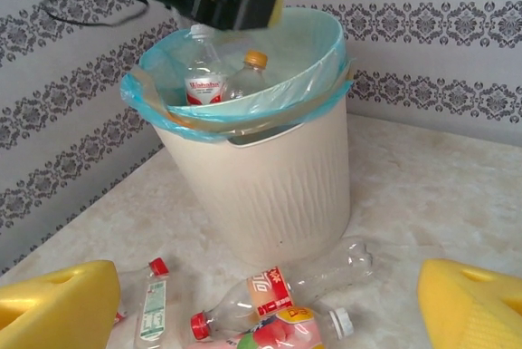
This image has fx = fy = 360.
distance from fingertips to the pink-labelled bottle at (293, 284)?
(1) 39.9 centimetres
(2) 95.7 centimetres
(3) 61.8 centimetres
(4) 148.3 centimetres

1

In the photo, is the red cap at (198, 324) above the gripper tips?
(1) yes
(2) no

2

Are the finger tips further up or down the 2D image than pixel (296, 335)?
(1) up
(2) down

1

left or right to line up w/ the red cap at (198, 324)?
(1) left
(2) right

1

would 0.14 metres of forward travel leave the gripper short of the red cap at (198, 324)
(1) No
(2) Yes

2

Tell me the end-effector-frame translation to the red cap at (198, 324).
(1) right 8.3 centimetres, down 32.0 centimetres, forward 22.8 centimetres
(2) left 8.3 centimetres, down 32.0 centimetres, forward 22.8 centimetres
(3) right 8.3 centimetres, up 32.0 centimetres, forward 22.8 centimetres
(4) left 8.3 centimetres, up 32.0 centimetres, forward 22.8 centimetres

2

